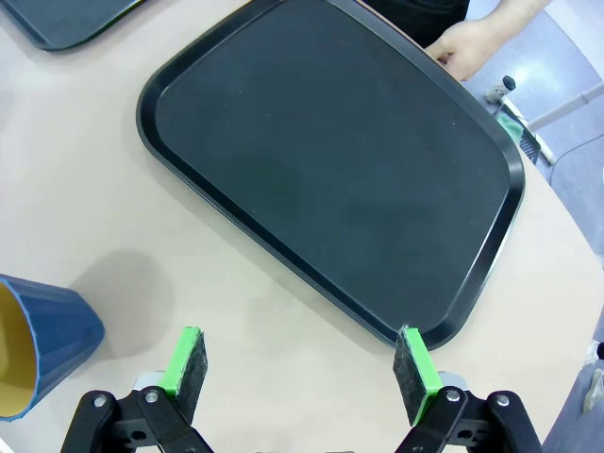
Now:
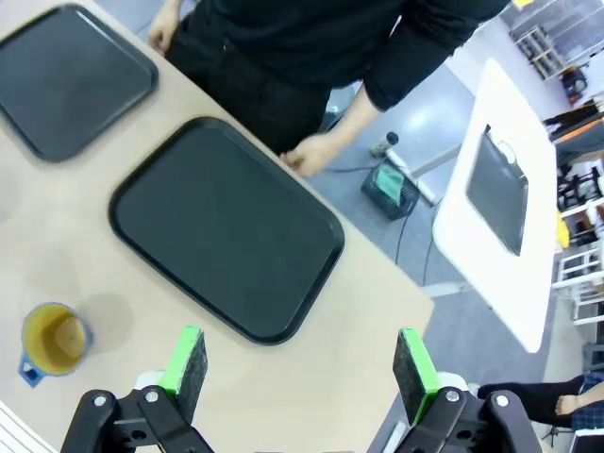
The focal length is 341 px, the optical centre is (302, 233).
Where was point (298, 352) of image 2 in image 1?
[458, 356]
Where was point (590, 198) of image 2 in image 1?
out of view
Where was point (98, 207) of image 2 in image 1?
[125, 108]
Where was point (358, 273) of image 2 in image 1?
[539, 228]
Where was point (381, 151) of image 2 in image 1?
[497, 97]
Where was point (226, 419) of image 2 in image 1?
out of view
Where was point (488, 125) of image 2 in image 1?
out of view
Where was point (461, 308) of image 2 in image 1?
hidden
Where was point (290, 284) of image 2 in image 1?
[452, 240]
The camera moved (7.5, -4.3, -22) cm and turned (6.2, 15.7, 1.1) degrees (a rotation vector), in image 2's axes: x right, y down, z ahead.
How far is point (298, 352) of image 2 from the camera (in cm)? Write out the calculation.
Same point in image 1: (458, 356)
Lens distortion: too large to triangulate
Depth by eye ~ 51.7 cm
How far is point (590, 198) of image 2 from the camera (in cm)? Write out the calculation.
Same point in image 1: out of view, so can't triangulate
Depth by eye ~ 266.3 cm
